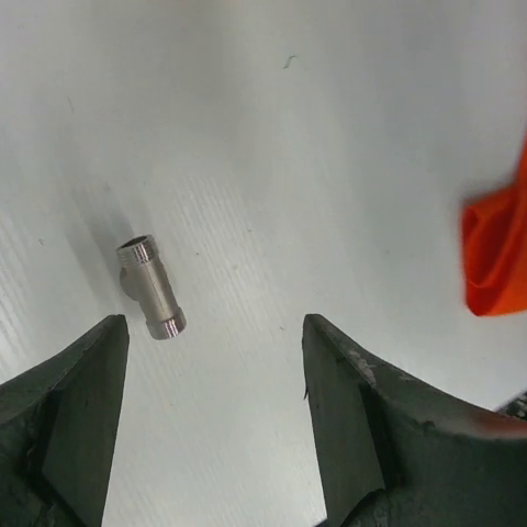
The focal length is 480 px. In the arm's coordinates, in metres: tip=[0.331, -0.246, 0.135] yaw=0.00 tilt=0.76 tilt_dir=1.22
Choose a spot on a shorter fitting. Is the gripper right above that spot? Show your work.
Shorter fitting: pixel (144, 280)
Spot straight below the gripper: (159, 272)
Error right in the picture ≈ -0.008 m
Error up in the picture ≈ -0.004 m
Picture right, in the arm's axes = (cos(yaw), sin(yaw)) = (cos(0.00), sin(0.00)) = (1.000, 0.000)
Picture up, in the arm's axes = (-sin(yaw), cos(yaw)) = (0.000, 1.000)
Move = error right × picture right + error up × picture up = -0.008 × (1.000, 0.000) + (-0.004) × (0.000, 1.000) = (-0.008, -0.004) m
New position = tip + move = (0.331, -0.246) + (-0.008, -0.004) = (0.323, -0.250) m
Length of the move = √((-0.008)² + (-0.004)²) = 0.009 m
Lined up (within 0.02 m)? 0.009 < 0.02, so yes
